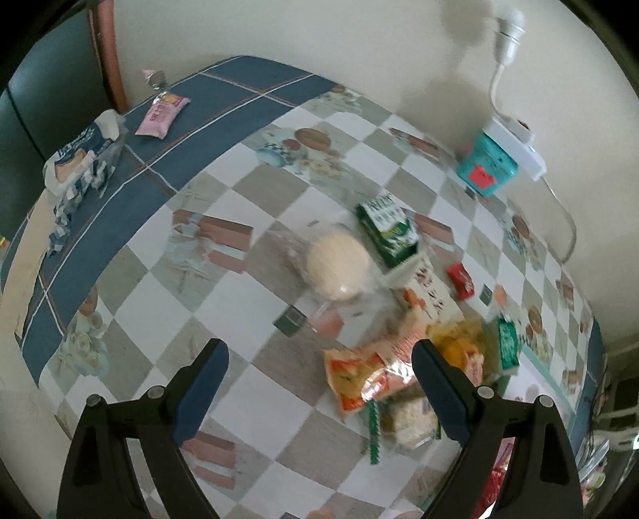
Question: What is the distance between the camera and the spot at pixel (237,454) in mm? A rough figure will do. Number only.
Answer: 157

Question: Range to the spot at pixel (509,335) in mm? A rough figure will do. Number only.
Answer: 186

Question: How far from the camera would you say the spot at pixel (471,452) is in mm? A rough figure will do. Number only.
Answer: 42

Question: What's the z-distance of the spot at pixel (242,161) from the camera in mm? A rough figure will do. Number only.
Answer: 259

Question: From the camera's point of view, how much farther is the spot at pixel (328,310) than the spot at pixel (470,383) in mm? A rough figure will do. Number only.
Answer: 147

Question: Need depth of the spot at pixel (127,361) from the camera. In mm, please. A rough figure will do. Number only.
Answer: 163

